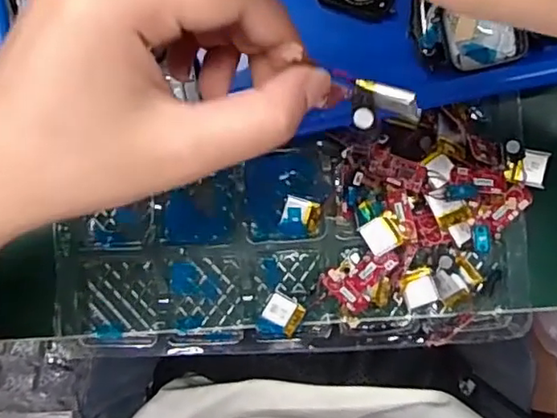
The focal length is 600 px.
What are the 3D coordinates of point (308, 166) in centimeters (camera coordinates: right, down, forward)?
(1.7, -2.4, 33.8)

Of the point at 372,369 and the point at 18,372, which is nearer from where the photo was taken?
the point at 372,369

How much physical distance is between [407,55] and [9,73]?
210 mm

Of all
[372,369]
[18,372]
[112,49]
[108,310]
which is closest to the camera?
[112,49]

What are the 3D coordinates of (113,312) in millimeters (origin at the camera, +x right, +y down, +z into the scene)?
(-98, 61, 357)

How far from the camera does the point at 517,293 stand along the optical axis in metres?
0.323

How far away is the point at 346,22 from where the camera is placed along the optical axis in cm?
31.8

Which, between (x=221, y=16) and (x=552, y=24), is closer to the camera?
(x=552, y=24)

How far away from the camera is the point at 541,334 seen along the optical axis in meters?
0.768

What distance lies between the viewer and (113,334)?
1.165 feet

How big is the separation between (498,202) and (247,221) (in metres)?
0.138

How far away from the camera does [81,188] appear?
0.181 metres

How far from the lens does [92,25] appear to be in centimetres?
15.4

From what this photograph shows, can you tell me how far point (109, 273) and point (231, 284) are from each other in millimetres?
74

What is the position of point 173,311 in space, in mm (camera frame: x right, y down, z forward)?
(-61, 59, 347)

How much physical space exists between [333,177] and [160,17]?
19.2 cm

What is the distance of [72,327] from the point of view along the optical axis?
346mm

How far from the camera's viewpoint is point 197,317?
348 millimetres

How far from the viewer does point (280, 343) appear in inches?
13.15

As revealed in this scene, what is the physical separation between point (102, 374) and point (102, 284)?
24.3 cm

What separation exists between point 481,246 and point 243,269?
0.429ft

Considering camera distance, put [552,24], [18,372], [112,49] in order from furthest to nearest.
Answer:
1. [18,372]
2. [112,49]
3. [552,24]
